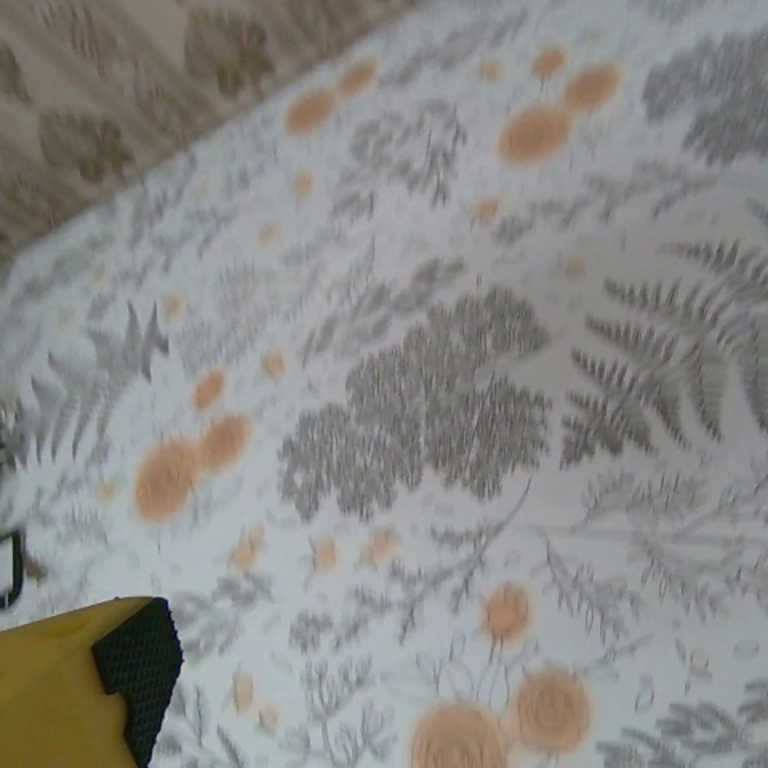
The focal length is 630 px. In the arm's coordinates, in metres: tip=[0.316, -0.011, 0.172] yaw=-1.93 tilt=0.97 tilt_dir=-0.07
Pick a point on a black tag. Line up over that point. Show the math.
Black tag: at (5, 567)
Going straight down, the gripper lands at: (645, 665)
Offset right in the picture: about -0.365 m
Offset up in the picture: about 0.063 m
Picture right, in the arm's axes = (cos(yaw), sin(yaw)) = (cos(-1.93), sin(-1.93)) = (-0.352, -0.936)
Picture up, in the arm's axes = (-sin(yaw), cos(yaw)) = (0.936, -0.352)
Move = offset right * picture right + offset up * picture up = -0.365 * (-0.352, -0.936) + 0.063 * (0.936, -0.352) = (0.187, 0.319) m
New position = tip + move = (0.316, -0.011) + (0.187, 0.319) = (0.503, 0.308) m
Distance to move = sqrt(0.187^2 + 0.319^2) = 0.370 m
Already lined up (within 0.02 m)? 0.370 >= 0.02, so no
